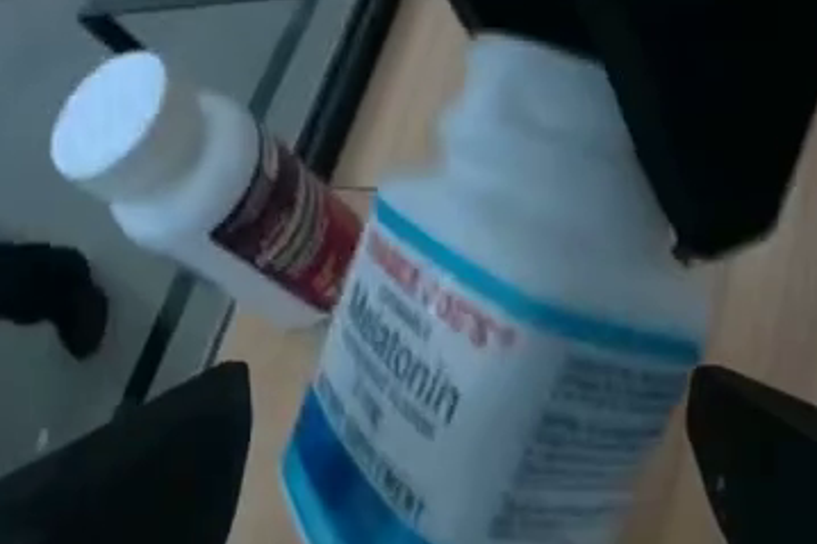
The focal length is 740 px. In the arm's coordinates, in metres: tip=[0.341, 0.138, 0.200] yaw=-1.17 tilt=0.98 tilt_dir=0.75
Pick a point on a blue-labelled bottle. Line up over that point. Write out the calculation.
Blue-labelled bottle: pixel (469, 426)
Where the gripper would land: (486, 404)
Gap right in the image ≈ 0.005 m, ignoring height (the point only appears left of the landing spot because of the viewpoint)
Gap up in the image ≈ -0.011 m
Image right, in the arm's axes = (cos(yaw), sin(yaw)) = (cos(-1.17), sin(-1.17)) = (0.390, -0.921)
Image up, in the arm's axes = (-sin(yaw), cos(yaw)) = (0.921, 0.390)
Move = gap right × image right + gap up × image up = 0.005 × (0.390, -0.921) + (-0.011) × (0.921, 0.390) = (-0.008, -0.009) m
New position = tip + move = (0.341, 0.138) + (-0.008, -0.009) = (0.333, 0.129) m
Distance to move = √((-0.008)² + (-0.009)²) = 0.012 m
Lined up before moving (within 0.02 m)? 0.012 < 0.02, so yes
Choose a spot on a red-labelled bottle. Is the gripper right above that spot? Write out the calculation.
Red-labelled bottle: pixel (210, 190)
Where the gripper would land: (486, 404)
Gap right in the image ≈ -0.119 m
Gap up in the image ≈ 0.117 m
Image right, in the arm's axes = (cos(yaw), sin(yaw)) = (cos(-1.17), sin(-1.17)) = (0.390, -0.921)
Image up, in the arm's axes = (-sin(yaw), cos(yaw)) = (0.921, 0.390)
Move = gap right × image right + gap up × image up = -0.119 × (0.390, -0.921) + 0.117 × (0.921, 0.390) = (0.061, 0.155) m
New position = tip + move = (0.341, 0.138) + (0.061, 0.155) = (0.402, 0.293) m
Distance to move = √(0.061² + 0.155²) = 0.167 m
Lined up (within 0.02 m)? 0.167 ≥ 0.02, so no
